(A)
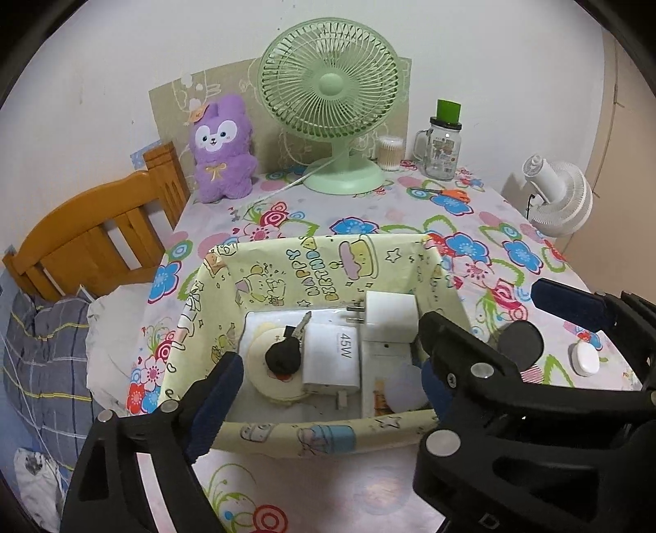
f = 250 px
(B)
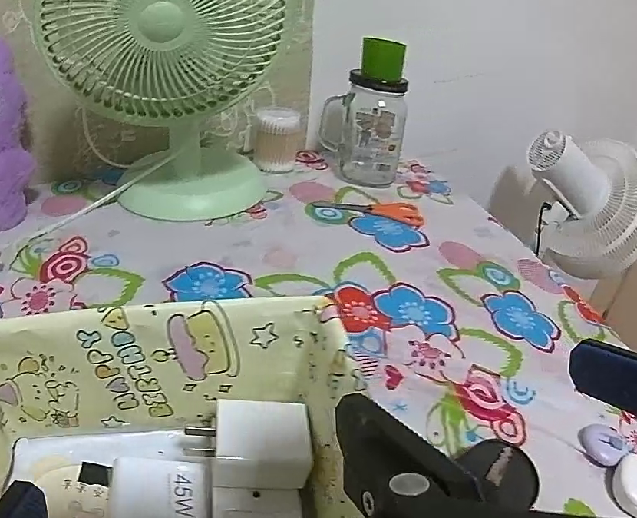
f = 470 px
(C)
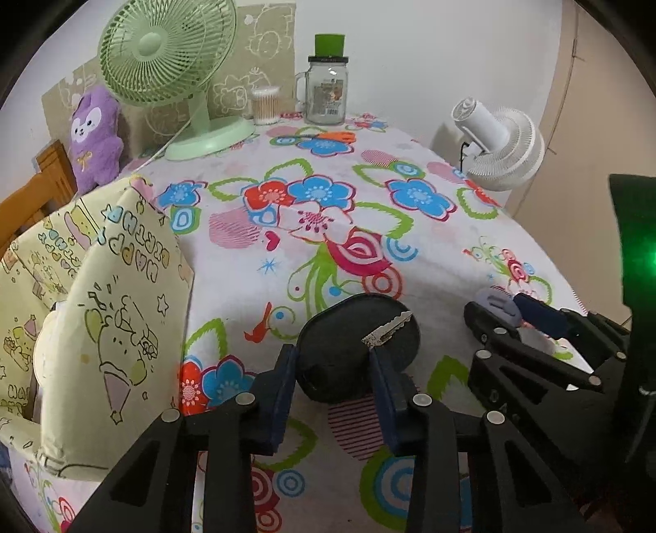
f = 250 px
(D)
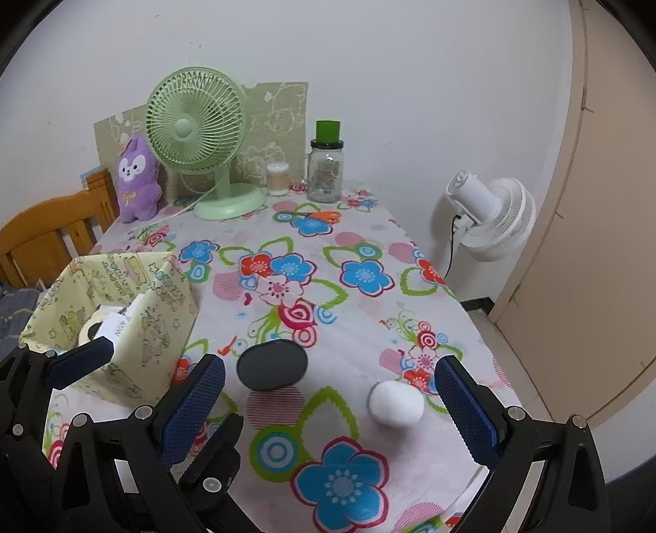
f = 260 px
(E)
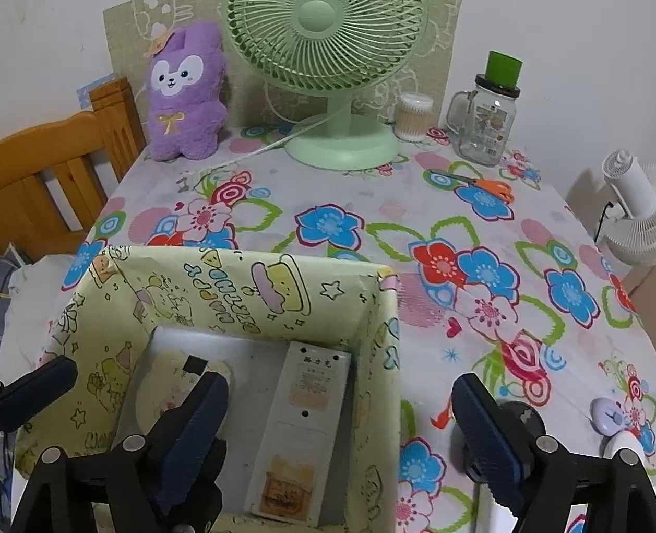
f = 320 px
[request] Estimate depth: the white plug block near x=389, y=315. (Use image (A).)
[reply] About 0.203 m
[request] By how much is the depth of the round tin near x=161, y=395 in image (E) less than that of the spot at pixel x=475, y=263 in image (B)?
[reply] 0.288 m
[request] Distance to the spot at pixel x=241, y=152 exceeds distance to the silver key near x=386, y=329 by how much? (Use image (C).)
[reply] About 0.193 m
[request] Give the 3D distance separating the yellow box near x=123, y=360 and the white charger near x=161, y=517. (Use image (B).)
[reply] About 0.079 m
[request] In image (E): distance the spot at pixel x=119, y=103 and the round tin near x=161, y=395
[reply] About 0.486 m
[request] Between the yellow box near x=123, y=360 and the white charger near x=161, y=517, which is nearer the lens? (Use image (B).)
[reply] The white charger
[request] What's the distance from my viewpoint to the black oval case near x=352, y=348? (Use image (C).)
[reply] About 0.116 m
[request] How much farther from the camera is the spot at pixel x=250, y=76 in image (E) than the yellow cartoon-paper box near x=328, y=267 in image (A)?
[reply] 0.242 m
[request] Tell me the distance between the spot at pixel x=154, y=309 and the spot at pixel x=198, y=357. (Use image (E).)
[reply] About 0.050 m
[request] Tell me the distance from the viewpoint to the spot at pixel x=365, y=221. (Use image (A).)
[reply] About 0.383 m
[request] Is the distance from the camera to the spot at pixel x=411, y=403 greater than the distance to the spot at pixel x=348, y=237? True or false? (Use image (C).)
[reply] False
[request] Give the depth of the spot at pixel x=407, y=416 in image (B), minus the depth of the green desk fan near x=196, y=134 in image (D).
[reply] -0.066 m
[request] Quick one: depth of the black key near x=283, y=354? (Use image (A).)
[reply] About 0.207 m
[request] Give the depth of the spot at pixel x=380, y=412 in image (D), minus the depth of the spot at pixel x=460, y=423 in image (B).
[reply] -0.088 m
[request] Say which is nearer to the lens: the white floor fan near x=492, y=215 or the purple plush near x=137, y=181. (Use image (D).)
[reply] The purple plush
